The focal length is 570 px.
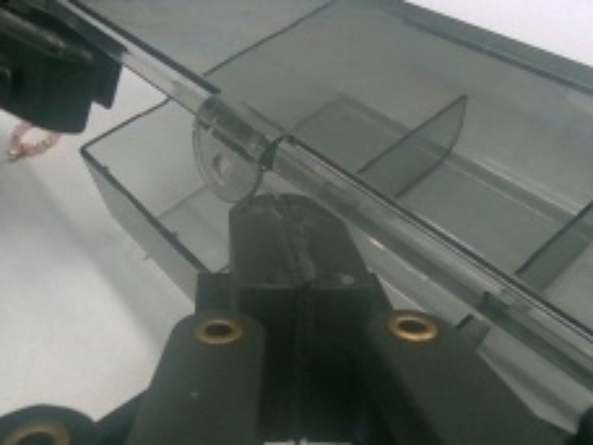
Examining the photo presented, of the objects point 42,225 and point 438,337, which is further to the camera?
point 42,225

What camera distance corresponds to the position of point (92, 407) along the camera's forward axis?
0.167m

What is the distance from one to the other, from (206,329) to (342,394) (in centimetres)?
2.3

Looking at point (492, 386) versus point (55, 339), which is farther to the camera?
point (55, 339)

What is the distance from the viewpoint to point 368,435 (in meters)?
0.078

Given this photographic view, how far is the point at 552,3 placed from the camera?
0.970ft

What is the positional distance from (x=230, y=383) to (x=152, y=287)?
0.142 metres

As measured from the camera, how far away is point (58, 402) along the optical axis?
0.169 metres

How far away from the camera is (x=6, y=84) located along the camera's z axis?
0.152 meters

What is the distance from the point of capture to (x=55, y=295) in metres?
0.199

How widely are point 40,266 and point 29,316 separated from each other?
2.3cm

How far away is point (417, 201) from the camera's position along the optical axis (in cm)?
20.5

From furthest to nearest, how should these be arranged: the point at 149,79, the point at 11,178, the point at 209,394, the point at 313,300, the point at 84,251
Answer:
the point at 11,178 > the point at 84,251 > the point at 149,79 > the point at 313,300 > the point at 209,394

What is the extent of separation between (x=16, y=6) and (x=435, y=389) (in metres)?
0.174

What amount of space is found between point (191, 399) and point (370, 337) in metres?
0.025

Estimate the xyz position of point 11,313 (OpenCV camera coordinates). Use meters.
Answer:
(-0.103, 0.033, 0.195)

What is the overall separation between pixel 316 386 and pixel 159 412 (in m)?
0.031

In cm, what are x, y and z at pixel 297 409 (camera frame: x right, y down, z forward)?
(0.0, 2.7, 8.2)

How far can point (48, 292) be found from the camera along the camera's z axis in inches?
7.86

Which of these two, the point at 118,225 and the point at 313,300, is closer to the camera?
the point at 313,300

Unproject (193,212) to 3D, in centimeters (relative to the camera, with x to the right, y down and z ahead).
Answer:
(-4.0, -0.4, 21.6)

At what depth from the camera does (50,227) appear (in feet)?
0.730

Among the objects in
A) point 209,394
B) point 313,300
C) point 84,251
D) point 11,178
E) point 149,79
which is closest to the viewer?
point 209,394
